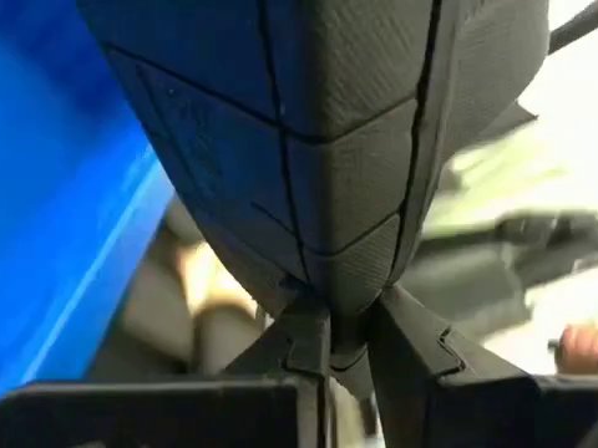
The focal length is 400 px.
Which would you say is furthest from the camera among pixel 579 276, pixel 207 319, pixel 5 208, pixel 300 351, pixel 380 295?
pixel 579 276

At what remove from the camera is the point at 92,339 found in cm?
15.9

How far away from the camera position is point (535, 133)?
279.2 cm

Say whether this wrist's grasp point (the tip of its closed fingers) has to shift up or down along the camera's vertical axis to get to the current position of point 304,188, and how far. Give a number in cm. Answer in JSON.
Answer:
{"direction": "up", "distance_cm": 2.6}

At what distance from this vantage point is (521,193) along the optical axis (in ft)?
8.881

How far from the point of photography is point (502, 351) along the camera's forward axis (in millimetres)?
2003

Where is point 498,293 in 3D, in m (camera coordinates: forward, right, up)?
(2.066, 1.054, -0.365)

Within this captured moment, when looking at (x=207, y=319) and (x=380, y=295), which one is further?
(x=207, y=319)

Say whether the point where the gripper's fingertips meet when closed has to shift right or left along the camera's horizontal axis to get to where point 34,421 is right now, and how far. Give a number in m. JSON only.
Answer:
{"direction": "left", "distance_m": 0.039}

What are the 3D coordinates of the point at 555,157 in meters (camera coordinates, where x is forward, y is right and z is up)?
(2.694, 1.773, 0.462)

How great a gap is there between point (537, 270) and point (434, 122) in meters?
2.387

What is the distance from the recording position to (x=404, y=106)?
0.061m

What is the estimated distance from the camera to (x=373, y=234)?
0.257ft

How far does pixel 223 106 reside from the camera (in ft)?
0.234

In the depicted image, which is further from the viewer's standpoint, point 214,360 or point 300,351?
point 214,360

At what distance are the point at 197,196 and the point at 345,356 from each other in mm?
58

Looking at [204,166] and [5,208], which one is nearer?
[204,166]

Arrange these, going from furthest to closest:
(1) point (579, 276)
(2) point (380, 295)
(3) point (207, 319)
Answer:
(1) point (579, 276) > (3) point (207, 319) > (2) point (380, 295)

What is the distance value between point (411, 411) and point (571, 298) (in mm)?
2349

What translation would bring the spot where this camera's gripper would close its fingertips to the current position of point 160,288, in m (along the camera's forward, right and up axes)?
(0.289, -0.150, -0.043)

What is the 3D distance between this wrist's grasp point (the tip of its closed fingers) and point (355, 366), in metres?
0.021

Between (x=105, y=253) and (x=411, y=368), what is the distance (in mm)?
149

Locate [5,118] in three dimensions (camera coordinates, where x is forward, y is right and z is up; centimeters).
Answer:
(40.2, -28.4, 10.2)

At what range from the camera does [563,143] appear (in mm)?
2689

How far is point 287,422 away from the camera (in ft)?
0.116

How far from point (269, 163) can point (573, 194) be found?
9.947 feet

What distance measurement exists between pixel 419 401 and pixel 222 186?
0.059 meters
